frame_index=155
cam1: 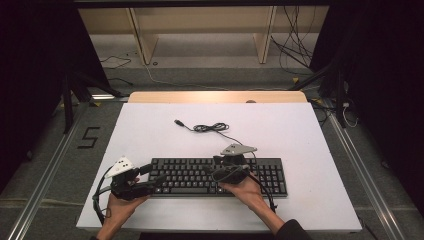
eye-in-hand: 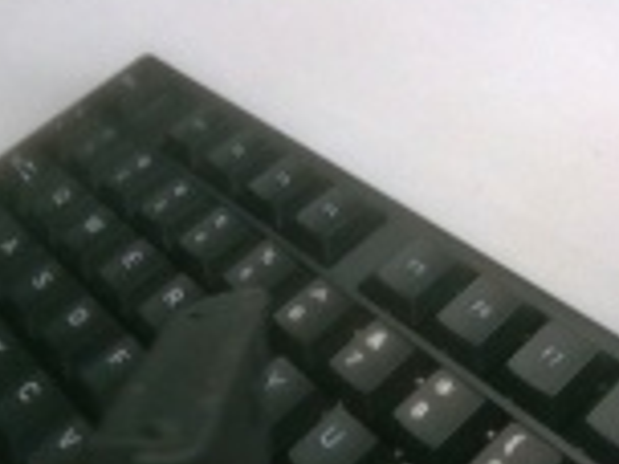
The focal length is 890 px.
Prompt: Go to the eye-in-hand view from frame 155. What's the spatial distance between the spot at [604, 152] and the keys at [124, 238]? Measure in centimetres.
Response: 12.4 cm

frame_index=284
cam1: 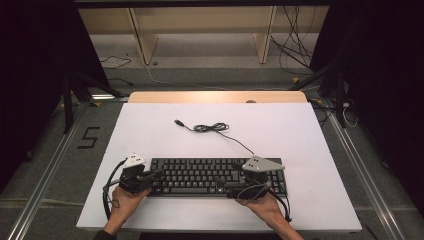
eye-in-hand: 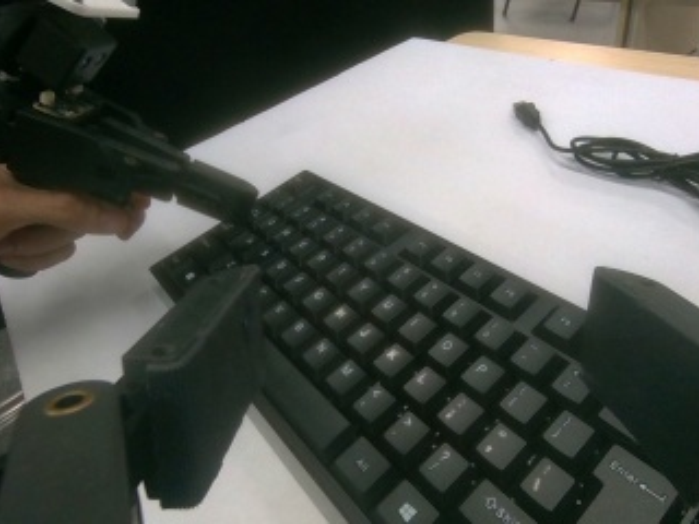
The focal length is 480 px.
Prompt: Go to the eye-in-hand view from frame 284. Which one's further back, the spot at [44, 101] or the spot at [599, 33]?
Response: the spot at [599, 33]

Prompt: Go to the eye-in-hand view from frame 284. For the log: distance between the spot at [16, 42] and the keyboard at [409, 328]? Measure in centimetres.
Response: 21.6 cm

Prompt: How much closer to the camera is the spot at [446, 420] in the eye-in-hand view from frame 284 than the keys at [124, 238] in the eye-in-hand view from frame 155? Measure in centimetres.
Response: 4.6 cm

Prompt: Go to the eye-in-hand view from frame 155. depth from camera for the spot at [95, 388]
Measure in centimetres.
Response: 18.6 cm

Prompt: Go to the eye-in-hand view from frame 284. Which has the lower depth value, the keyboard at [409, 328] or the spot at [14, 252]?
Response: the keyboard at [409, 328]

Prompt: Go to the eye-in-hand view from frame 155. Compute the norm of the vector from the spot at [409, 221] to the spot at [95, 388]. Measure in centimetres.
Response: 7.7 cm

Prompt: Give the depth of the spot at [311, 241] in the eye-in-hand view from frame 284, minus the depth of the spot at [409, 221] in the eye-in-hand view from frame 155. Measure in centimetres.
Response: 7.3 cm

